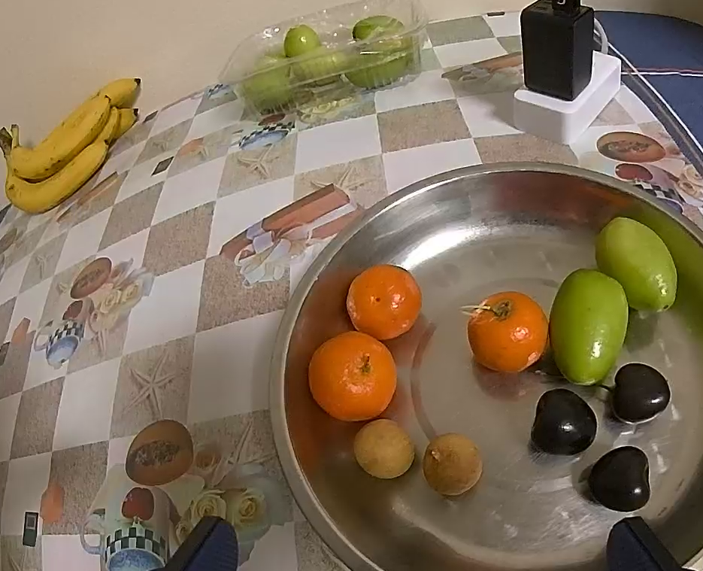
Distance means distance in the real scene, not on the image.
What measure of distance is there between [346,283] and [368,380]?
0.217 feet

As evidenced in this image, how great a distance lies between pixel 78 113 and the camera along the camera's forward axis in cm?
48.5

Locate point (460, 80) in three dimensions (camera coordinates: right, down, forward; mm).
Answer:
(89, -188, 379)

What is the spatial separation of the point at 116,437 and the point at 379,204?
0.709ft

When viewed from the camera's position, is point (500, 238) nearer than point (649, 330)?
No

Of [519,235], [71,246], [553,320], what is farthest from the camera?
[71,246]

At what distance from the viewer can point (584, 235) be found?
24.0 cm

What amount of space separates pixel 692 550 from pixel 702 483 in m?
0.04

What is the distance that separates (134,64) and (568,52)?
19.70 inches

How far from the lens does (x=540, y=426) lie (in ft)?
0.56

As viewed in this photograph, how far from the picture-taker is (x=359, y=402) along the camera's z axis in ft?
0.64

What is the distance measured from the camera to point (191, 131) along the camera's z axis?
18.46 inches

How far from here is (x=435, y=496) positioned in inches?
7.26

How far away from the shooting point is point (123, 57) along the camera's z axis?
0.49 metres

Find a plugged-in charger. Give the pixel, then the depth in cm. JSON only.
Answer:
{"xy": [557, 59], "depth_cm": 26.3}

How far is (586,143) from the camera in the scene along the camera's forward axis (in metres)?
0.30

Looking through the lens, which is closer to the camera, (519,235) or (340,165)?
(519,235)

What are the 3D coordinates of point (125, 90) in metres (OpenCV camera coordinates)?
(-0.289, -0.261, 0.504)
